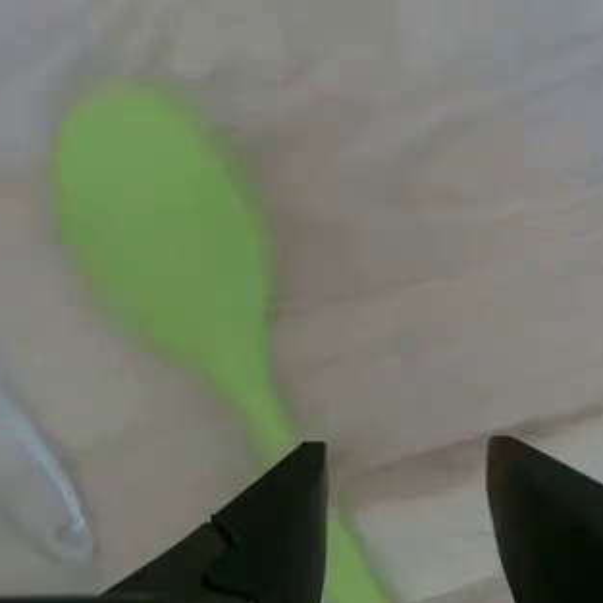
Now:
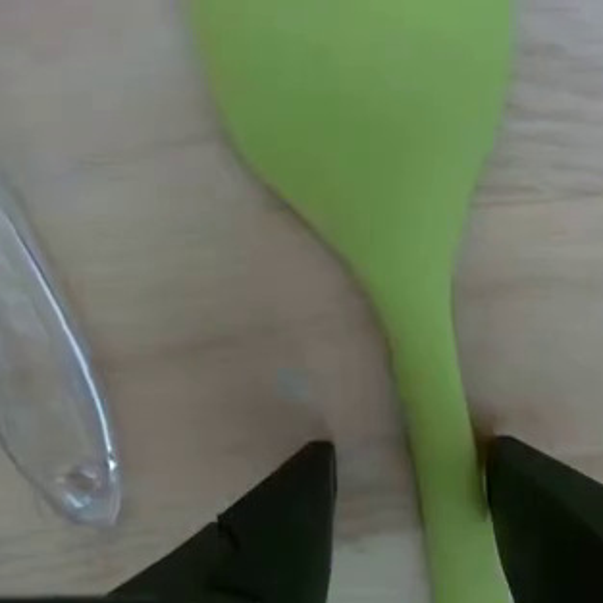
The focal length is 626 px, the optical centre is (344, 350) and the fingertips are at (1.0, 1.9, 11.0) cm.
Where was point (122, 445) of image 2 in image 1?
[87, 510]
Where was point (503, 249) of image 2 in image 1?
[297, 344]
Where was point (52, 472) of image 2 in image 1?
[44, 534]
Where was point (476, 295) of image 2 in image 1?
[289, 376]
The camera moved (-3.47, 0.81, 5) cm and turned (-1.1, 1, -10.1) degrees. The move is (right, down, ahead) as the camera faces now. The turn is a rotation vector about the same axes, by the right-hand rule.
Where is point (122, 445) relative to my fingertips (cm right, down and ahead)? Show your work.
Match in image 1: (87, 510)
Lens distortion: small
With the camera's turn undone = (87, 510) rotated by (1.1, -1, 10.1) degrees = (52, 450)
Disparity in x = 52 - 122 = -70 px
Pixels from centre = 52 - 344 = -292 px
Depth = (focal length * move right - pixels from centre * move ahead) / disparity = (626 * (-3.47) - (-292) * 5) / (-70) = (-2172.22 - (-1460)) / (-70) = -712.22 / (-70) = 10.2 cm
Right of the camera = (x - centre x) * depth / focal length = (122 - 344) * 10.2 / 626 = -3.6 cm
Down from the camera = (y - centre y) * depth / focal length = (445 - 350) * 10.2 / 626 = 1.5 cm
From the fingertips = (right, down, depth) - fingertips = (-3.6, 1.5, 10.2) - (1.0, 1.9, 11.0) = (-4.6, -0.4, -0.8) cm
Would closing now pinch that exact spot? maybe
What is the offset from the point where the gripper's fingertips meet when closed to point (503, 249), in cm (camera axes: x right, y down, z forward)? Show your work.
Match in image 1: (297, 344)
Lens distortion: small
With the camera's turn undone = (297, 344) rotated by (1.1, -1, 10.1) degrees = (289, 323)
Disparity in x = 289 - 503 = -214 px
Pixels from centre = 289 - 344 = -55 px
Depth = (focal length * move right - pixels from centre * move ahead) / disparity = (626 * (-3.47) - (-55) * 5) / (-214) = (-2172.22 - (-275)) / (-214) = -1897.22 / (-214) = 8.9 cm
Right of the camera = (x - centre x) * depth / focal length = (503 - 344) * 8.9 / 626 = 2.3 cm
Down from the camera = (y - centre y) * depth / focal length = (249 - 350) * 8.9 / 626 = -1.4 cm
From the fingertips = (right, down, depth) - fingertips = (2.3, -1.4, 8.9) - (1.0, 1.9, 11.0) = (1.3, -3.3, -2.1) cm
Would closing now pinch that exact spot? no
